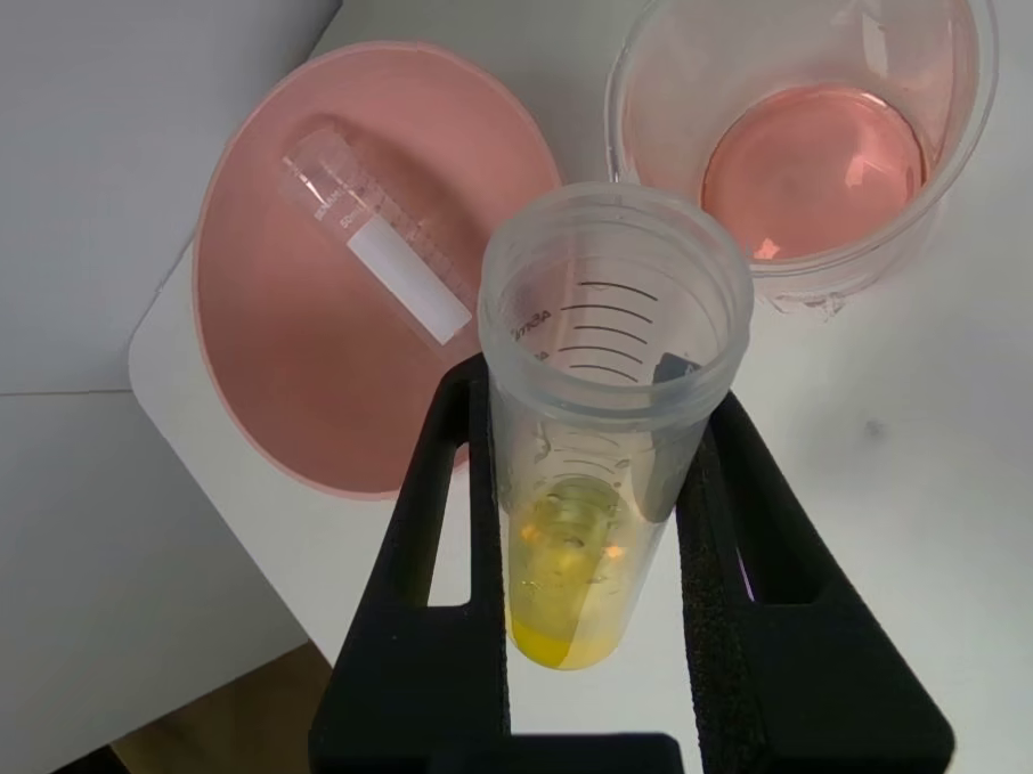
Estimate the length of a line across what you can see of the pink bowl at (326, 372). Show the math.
Real span ≈ 14.8 cm
Opposite edges: (248, 436), (452, 54)
Span in pixels = √((452 − 248)² + (436 − 54)²) = 433 px
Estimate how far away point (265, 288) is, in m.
0.291
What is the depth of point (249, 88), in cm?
33.0
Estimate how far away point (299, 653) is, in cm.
136.2
